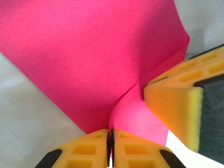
**In this picture, the paper located at (87, 59) is left of the gripper or right? Reply in plain English.**
The lateral correction needed for the paper located at (87, 59) is to the left.

**How far does the TCP still need to travel forward to reach the level of the paper located at (87, 59)? Reply in plain English.**
The forward distance from the fingertips along the tool axis to the paper located at (87, 59) is 7 mm.

**Check the wrist cam and decide if the hand goes up or down to aim at the paper located at (87, 59). Reply in plain English.**
For the jaws to point directly at the paper located at (87, 59), the camera frame direction is up.

